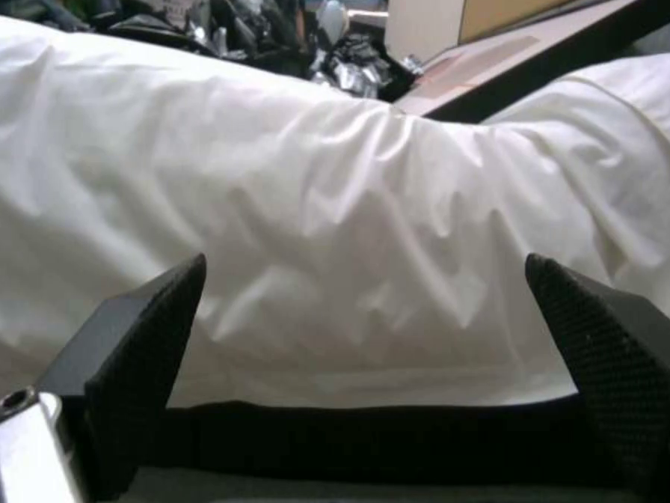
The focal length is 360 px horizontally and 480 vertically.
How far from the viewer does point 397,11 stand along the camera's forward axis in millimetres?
2857

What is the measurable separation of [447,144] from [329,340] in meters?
0.188

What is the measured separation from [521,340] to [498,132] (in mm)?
163

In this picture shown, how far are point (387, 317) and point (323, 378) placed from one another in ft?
0.269

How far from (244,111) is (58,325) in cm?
22.8

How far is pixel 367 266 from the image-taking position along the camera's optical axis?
337 millimetres

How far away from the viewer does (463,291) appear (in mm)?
345

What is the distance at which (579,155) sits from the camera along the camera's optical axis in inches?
14.03

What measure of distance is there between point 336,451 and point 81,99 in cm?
38.8

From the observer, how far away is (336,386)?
1.216 feet

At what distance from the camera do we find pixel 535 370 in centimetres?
35.5

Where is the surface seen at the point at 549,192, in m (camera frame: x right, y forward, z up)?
(0.210, 0.355, 0.043)

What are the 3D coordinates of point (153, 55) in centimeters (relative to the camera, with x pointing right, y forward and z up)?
(-17.8, 35.7, 14.4)

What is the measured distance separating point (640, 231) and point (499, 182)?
0.130 meters

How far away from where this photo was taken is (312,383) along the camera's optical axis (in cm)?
37.0

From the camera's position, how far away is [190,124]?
33.9cm

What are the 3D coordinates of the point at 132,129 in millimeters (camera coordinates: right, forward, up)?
(-186, 333, 84)

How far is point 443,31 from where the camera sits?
2.201 m
